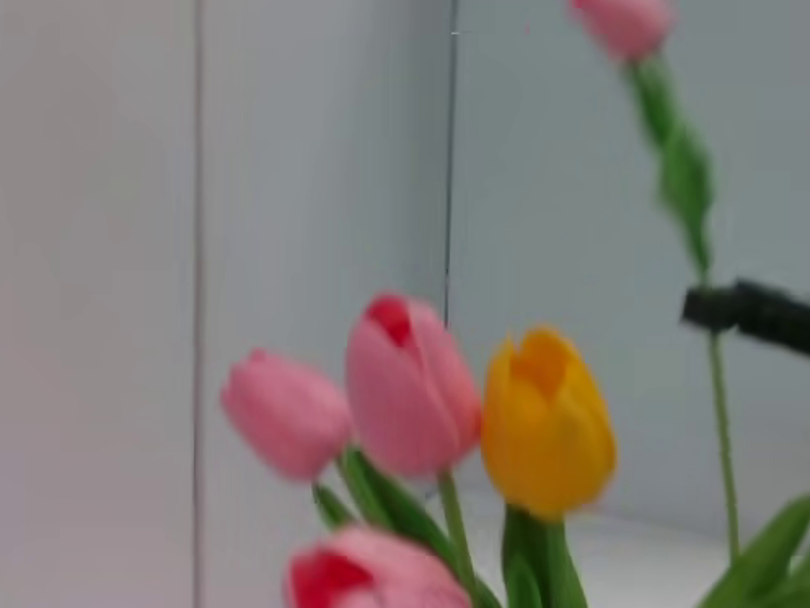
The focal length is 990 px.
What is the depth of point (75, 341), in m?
0.579
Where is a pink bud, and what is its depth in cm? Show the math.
Location: (414, 400)
Edge pixels: (385, 295), (434, 474)
Size in the image = √((434 - 385)² + (474 - 295)²) = 186 px
Actual size ≈ 4.7 cm
Distance from the camera = focal length × actual size / size in the image = 990 × 4.7 / 186 = 25.0 cm
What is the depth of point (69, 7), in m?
0.562
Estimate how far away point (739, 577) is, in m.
0.329
